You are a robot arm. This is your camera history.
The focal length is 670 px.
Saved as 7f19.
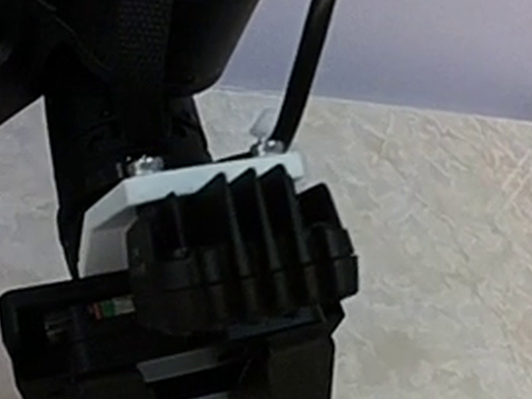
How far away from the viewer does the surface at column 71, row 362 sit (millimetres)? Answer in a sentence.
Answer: Its depth is about 163 mm.
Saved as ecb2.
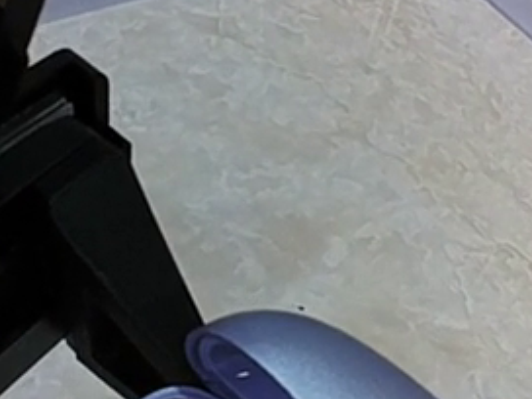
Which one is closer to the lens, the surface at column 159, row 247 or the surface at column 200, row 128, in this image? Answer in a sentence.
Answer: The surface at column 159, row 247 is closer.
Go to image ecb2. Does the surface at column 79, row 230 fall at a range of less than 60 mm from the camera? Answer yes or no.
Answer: No
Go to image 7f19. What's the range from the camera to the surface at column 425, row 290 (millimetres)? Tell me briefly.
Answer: Estimated at 537 mm.
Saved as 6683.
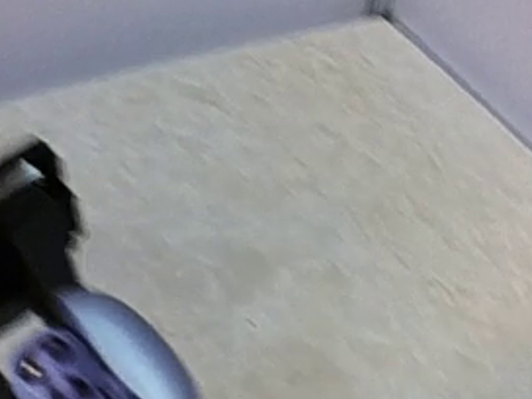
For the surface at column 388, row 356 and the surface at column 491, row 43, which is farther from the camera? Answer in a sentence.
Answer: The surface at column 491, row 43 is more distant.
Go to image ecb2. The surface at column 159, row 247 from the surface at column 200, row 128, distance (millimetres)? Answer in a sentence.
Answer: I get 373 mm.
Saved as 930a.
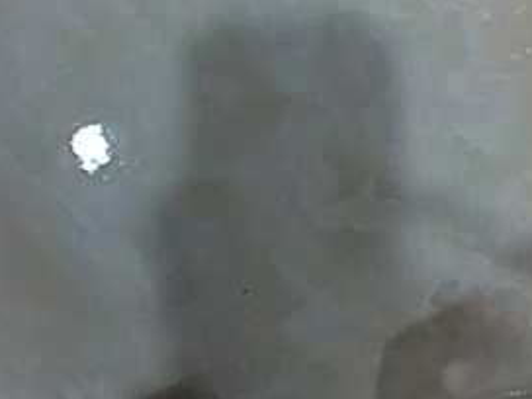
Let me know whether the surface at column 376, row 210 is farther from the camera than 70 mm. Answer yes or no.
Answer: Yes
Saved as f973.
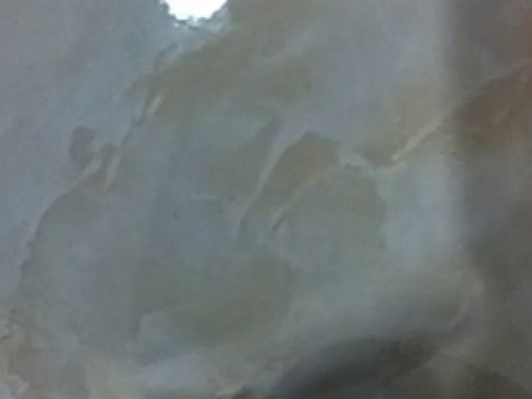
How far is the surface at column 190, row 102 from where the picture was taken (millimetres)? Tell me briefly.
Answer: About 102 mm.
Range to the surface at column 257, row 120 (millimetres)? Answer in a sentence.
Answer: It's roughly 101 mm from the lens.
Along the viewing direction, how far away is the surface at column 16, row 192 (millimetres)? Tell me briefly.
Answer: Somewhere near 110 mm.
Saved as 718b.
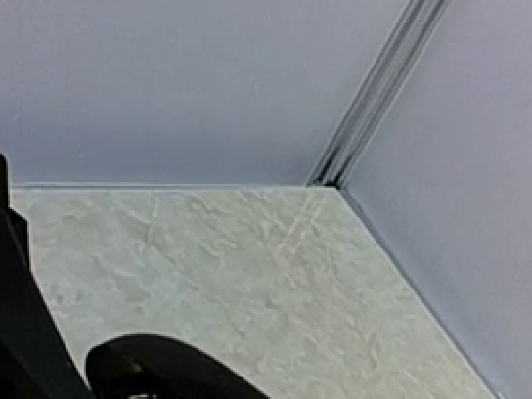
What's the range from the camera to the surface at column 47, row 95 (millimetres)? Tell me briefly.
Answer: Somewhere near 628 mm.
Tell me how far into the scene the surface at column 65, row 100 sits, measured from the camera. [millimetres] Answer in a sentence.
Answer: I'd estimate 641 mm.
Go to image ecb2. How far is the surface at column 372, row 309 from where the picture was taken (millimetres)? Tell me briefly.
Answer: Maybe 407 mm.
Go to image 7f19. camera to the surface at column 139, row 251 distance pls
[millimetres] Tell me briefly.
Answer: Looks like 118 mm.
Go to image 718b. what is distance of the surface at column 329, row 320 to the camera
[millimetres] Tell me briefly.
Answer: 659 mm from the camera.
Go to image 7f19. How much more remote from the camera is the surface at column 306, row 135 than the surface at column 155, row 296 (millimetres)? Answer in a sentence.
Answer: It's 522 mm deeper.
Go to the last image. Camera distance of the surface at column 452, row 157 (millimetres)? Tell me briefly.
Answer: About 740 mm.
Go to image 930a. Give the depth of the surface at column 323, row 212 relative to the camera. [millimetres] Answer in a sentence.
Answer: It's 120 mm away.
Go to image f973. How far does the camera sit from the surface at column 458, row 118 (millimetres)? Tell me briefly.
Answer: About 96 mm.
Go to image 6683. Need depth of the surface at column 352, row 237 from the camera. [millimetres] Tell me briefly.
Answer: Around 575 mm.
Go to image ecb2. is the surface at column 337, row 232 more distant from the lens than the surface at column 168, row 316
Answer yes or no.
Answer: Yes
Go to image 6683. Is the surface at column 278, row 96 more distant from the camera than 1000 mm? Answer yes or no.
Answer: No
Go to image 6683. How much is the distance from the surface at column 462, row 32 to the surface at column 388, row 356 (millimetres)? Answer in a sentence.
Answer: It's about 447 mm.
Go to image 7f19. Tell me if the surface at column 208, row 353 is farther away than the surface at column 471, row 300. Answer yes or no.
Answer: No
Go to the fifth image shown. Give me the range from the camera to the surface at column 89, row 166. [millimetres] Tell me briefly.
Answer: 107 mm from the camera.
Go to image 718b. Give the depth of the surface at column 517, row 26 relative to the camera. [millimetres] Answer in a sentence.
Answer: It's roughly 667 mm from the lens.
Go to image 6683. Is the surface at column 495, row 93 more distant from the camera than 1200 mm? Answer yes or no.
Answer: No
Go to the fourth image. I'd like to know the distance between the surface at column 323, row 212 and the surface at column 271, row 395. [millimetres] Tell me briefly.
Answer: Estimated: 41 mm.
